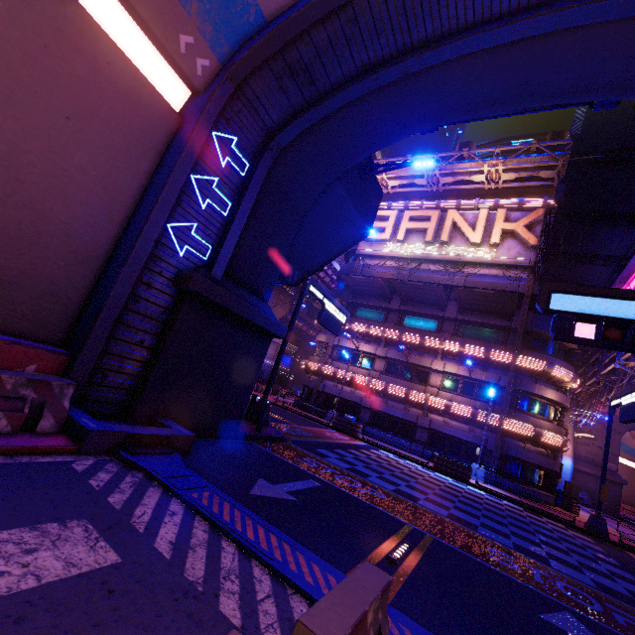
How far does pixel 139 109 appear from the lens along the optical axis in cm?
735

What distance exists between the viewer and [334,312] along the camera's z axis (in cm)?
1830

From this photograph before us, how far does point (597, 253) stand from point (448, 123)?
15465 millimetres

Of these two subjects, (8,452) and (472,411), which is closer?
(8,452)

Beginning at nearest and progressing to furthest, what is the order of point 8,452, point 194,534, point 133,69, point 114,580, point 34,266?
point 114,580 → point 194,534 → point 8,452 → point 34,266 → point 133,69

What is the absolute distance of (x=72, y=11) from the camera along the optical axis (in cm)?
601

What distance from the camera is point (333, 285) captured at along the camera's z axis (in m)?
47.8

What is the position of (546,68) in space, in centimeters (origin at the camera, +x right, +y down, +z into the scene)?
(604, -657, 839)

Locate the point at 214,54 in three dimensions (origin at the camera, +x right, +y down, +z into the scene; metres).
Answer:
(-2.59, -6.63, 8.00)

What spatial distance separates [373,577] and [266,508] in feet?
11.0

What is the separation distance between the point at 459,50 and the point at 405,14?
158cm

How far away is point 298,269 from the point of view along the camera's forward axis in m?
16.9

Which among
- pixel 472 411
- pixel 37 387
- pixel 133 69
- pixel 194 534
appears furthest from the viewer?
pixel 472 411

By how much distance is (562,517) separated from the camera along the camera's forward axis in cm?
1720

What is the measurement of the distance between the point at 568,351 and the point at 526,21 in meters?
25.2

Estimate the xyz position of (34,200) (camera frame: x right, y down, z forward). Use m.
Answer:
(-5.42, -2.23, 6.07)

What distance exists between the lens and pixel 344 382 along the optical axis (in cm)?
2983

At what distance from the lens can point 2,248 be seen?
229 inches

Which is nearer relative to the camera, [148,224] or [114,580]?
[114,580]

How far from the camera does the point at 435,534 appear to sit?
7852 millimetres

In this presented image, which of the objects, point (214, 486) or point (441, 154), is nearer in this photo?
point (214, 486)

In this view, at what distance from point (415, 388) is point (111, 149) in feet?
83.0

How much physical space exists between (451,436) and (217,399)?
20.9 m
